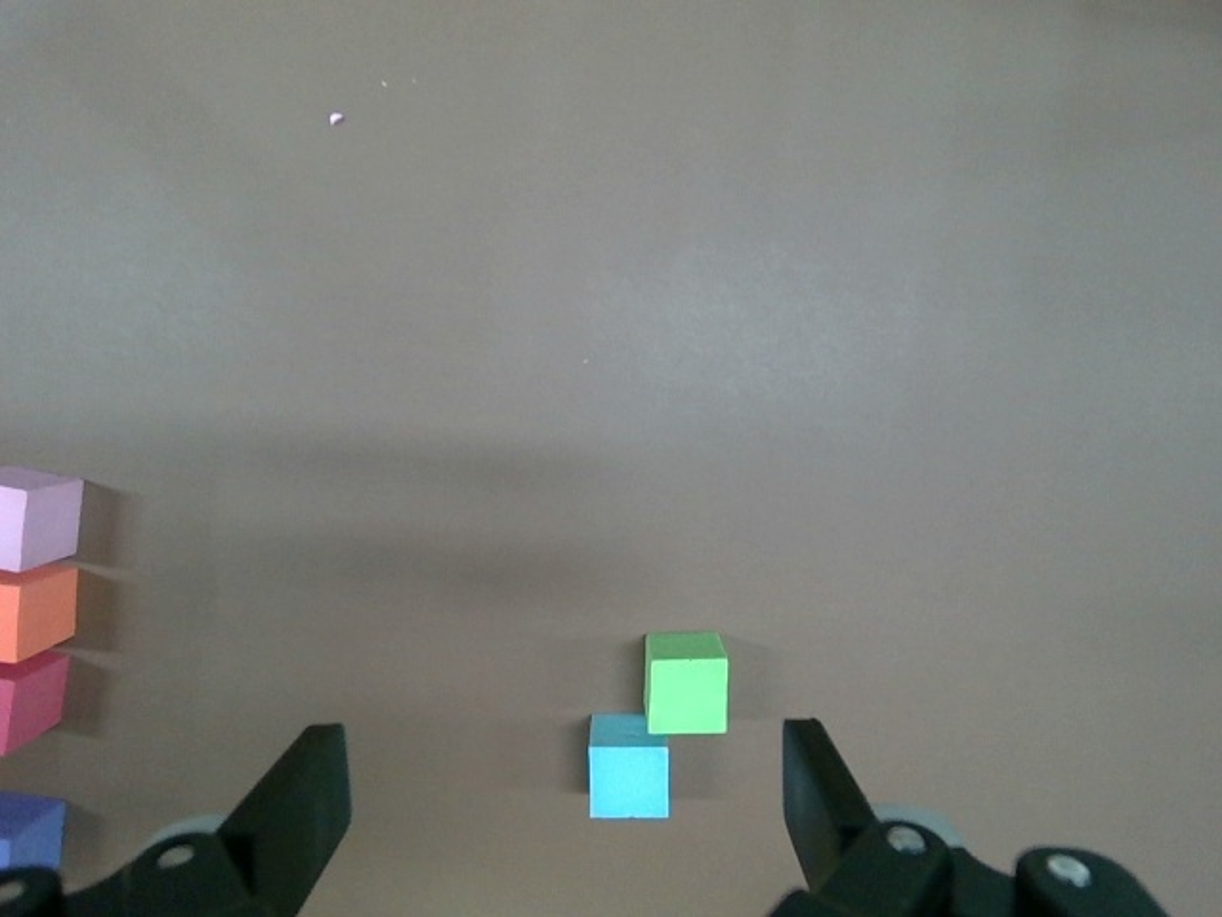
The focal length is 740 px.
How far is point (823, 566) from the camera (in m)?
0.606
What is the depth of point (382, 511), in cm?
60.0
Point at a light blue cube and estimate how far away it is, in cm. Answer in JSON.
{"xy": [631, 759], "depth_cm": 56.6}
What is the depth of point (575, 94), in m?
0.565
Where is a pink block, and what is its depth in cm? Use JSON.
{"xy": [35, 682], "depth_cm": 57.8}
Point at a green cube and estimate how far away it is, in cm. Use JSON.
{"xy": [684, 663], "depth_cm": 55.7}
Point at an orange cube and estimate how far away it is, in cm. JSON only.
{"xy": [35, 597], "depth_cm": 56.1}
